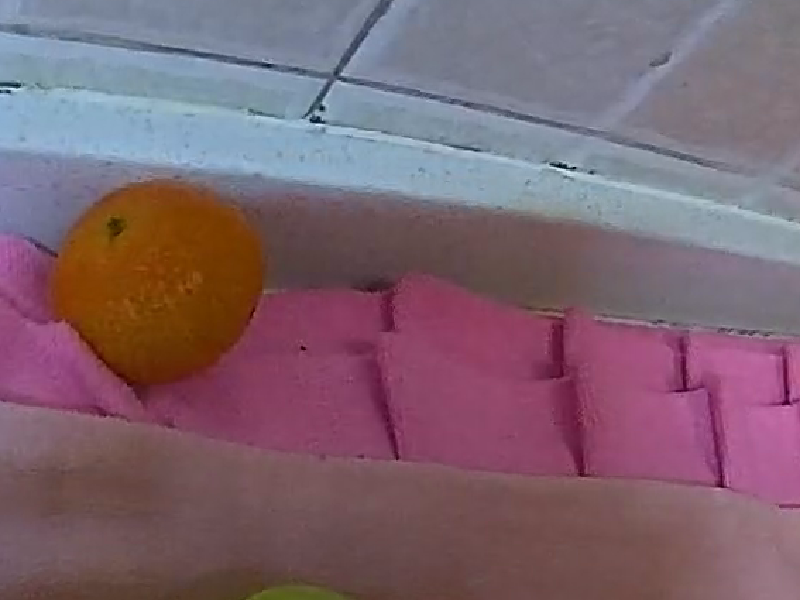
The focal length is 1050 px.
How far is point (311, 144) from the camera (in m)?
0.230
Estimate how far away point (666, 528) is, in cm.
23.3
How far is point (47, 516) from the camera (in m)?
0.172
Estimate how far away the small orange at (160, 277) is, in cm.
20.6
